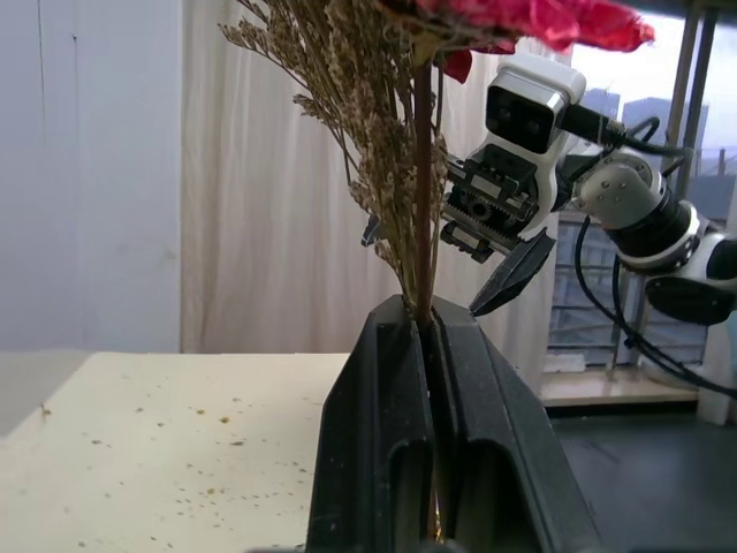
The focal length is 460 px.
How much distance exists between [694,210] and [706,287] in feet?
0.200

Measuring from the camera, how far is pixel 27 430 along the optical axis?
0.398 m

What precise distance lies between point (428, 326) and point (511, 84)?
0.193 m

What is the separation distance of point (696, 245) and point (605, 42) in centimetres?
35.8

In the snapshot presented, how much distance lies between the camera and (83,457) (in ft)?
1.195

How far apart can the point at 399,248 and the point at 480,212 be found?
209mm

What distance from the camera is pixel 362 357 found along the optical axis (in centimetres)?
7.5

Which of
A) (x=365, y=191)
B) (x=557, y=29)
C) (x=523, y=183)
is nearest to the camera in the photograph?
(x=557, y=29)

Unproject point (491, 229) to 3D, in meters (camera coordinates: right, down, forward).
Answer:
(0.074, -0.029, 0.275)

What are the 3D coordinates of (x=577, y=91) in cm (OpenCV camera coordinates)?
(10.7, -9.6, 23.1)

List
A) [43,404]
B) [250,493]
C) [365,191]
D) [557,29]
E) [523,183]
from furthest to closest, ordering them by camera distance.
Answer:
[43,404], [250,493], [523,183], [365,191], [557,29]

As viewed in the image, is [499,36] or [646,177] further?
[646,177]

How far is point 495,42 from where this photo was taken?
6.7cm

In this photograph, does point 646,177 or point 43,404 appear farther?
point 43,404

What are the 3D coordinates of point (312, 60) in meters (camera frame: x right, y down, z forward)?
(-0.012, -0.045, 0.093)

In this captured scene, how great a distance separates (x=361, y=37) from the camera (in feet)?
0.253

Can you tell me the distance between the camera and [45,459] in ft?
1.181

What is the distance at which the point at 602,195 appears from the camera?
0.318 metres

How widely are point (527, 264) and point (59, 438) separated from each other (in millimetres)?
410

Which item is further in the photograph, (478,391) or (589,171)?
(589,171)

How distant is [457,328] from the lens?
0.254 feet

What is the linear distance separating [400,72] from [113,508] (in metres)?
0.358

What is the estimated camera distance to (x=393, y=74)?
0.253 ft
